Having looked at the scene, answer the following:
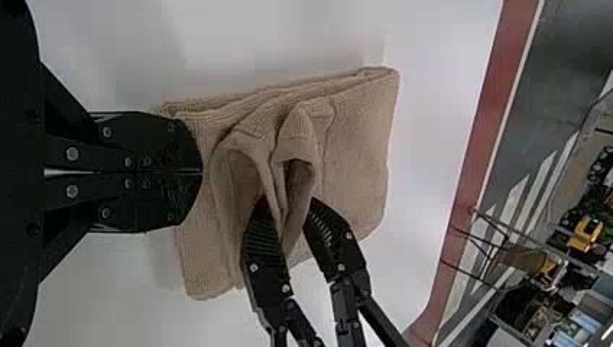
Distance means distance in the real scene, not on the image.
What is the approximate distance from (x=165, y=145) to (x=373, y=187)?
0.217m

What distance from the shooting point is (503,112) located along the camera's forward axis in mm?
2856

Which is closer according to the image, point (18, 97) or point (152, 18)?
point (18, 97)

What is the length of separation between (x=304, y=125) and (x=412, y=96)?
207mm

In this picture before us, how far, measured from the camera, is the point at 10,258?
0.088 metres

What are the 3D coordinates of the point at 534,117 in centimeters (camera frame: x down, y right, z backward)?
(-60.4, 252.8, -344.4)

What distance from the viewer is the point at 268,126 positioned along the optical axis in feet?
0.698

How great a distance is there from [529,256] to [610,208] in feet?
22.370

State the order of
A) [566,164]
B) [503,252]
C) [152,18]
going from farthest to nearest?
[566,164] → [503,252] → [152,18]

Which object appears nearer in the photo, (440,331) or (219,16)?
(219,16)

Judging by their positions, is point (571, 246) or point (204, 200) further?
point (571, 246)

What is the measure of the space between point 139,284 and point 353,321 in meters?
0.168

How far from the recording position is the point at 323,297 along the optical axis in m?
0.437

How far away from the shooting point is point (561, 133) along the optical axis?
14.618ft

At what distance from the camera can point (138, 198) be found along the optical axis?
5.53 inches

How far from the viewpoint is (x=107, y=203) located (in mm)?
128

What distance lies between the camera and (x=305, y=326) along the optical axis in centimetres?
20.9

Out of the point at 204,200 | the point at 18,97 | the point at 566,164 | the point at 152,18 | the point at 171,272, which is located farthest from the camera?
the point at 566,164

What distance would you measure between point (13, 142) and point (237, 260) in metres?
0.190

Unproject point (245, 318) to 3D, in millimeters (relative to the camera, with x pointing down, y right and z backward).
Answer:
(163, -68, -347)

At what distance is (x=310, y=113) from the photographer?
228 millimetres

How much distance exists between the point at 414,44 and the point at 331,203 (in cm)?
19.2

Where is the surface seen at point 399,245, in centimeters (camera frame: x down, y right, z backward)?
(12.3, 15.6, -52.5)
